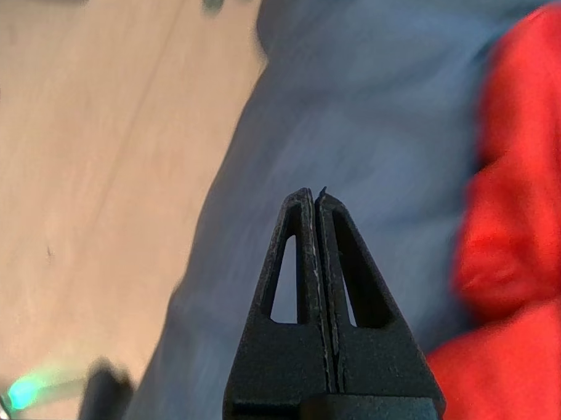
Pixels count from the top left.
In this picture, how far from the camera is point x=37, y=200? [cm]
80.4 cm, roughly.

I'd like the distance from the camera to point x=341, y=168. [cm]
Looks like 19.9 cm.

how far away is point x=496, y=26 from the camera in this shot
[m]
I'd estimate 0.202 m.

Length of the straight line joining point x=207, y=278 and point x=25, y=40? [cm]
Somewhere around 89.2 cm.

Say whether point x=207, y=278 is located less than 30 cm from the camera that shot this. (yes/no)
yes

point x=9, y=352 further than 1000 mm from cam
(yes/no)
no

